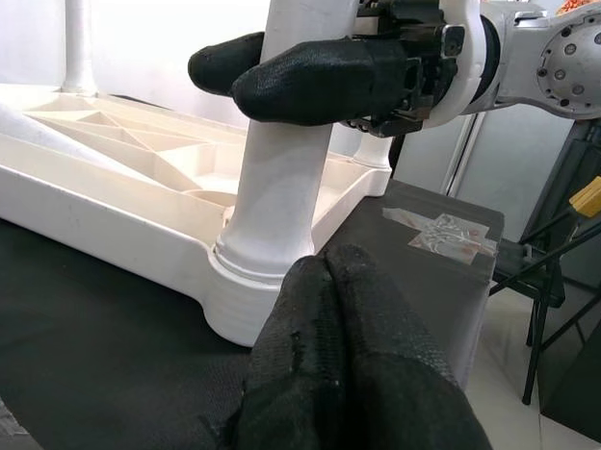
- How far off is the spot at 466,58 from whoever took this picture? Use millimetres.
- About 175 mm.
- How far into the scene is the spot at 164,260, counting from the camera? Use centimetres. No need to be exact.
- I'd say 22 cm.
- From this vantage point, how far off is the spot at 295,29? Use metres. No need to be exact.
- Looks like 0.15 m.
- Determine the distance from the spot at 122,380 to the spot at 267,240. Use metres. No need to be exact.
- The distance is about 0.09 m.
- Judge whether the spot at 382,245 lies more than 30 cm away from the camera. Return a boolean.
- true
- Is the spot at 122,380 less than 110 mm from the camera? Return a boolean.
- false
